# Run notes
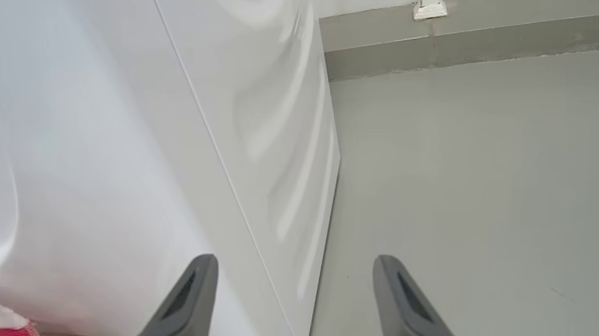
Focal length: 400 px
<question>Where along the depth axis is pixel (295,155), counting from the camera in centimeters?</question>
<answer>Estimated at 41.3 cm.</answer>
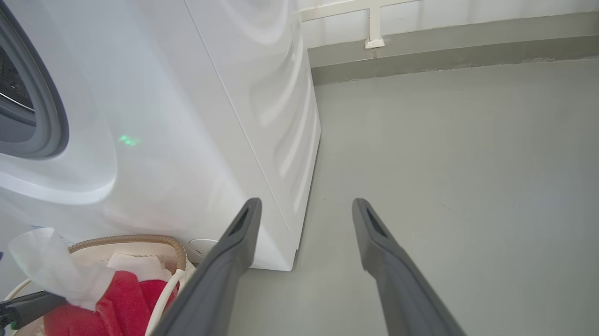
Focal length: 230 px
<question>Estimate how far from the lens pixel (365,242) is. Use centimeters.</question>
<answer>8.4 cm, roughly.</answer>
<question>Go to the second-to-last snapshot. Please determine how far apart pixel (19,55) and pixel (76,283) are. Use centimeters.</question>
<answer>I get 18.0 cm.</answer>
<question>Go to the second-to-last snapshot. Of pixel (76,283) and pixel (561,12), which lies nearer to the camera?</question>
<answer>Pixel (76,283), it seems.</answer>
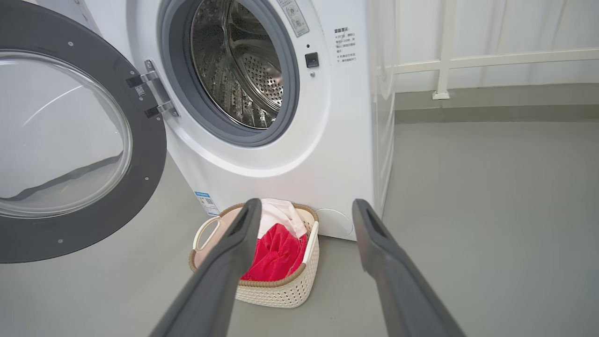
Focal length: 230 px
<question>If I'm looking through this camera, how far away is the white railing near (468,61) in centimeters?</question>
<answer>I'd say 95.9 cm.</answer>
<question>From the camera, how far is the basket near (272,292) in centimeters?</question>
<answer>Looks like 42.7 cm.</answer>
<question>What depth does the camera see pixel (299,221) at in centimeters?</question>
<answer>Depth: 56.8 cm.</answer>
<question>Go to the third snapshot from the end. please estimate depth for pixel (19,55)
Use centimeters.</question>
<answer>Close to 16.1 cm.</answer>
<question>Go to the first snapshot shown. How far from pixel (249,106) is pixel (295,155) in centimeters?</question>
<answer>approx 12.7 cm</answer>
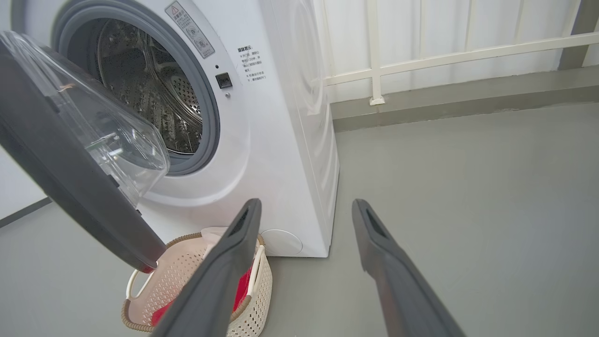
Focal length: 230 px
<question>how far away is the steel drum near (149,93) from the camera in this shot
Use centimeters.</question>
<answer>66.4 cm from the camera.</answer>
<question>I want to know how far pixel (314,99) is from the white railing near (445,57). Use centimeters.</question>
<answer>It comes to 84.7 cm.</answer>
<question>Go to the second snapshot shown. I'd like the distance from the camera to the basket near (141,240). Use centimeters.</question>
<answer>34.8 cm.</answer>
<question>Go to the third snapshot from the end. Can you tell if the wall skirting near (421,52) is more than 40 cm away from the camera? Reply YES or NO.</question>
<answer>YES</answer>
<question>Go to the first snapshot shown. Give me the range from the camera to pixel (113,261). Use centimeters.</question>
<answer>I'd estimate 24.8 cm.</answer>
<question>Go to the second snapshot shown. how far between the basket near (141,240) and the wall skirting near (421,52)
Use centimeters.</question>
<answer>Just about 93.4 cm.</answer>
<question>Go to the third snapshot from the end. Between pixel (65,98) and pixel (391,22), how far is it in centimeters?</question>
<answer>About 106.2 cm apart.</answer>
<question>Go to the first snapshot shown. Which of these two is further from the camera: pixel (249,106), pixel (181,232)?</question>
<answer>Pixel (249,106), by depth.</answer>
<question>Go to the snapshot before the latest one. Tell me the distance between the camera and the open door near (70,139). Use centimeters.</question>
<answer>That's 42.6 cm.</answer>
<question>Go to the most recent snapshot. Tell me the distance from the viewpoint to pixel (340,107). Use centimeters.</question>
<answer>I'd say 119.6 cm.</answer>
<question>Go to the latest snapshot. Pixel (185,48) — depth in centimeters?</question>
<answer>Roughly 34.6 cm from the viewpoint.</answer>
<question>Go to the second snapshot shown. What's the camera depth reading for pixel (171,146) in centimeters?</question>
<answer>It's 19.8 cm away.</answer>
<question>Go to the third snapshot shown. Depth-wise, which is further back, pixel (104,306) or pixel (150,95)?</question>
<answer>Looks like pixel (104,306).</answer>
